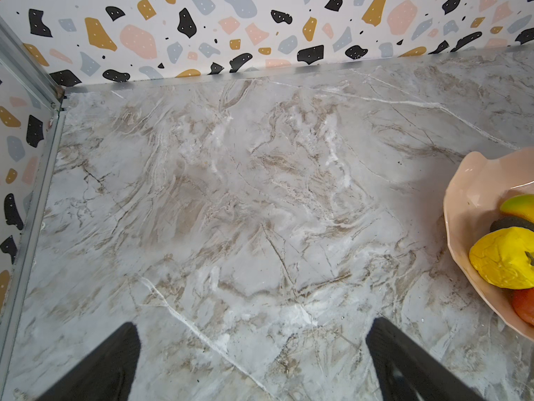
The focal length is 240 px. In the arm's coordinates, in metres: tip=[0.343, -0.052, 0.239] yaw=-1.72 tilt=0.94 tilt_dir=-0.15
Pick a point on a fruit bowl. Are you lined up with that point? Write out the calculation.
Fruit bowl: pixel (486, 181)
Spot straight below the gripper: (250, 331)
Gap right in the image ≈ 0.343 m
Gap up in the image ≈ 0.178 m
Image right, in the arm's axes = (cos(yaw), sin(yaw)) = (cos(-1.72), sin(-1.72)) = (-0.149, -0.989)
Image up, in the arm's axes = (-sin(yaw), cos(yaw)) = (0.989, -0.149)
Move = gap right × image right + gap up × image up = 0.343 × (-0.149, -0.989) + 0.178 × (0.989, -0.149) = (0.125, -0.366) m
Target = tip + move = (0.343, -0.052) + (0.125, -0.366) = (0.468, -0.418) m
Length of the move = √(0.125² + (-0.366)²) = 0.387 m
Lined up (within 0.02 m)? 0.387 ≥ 0.02, so no
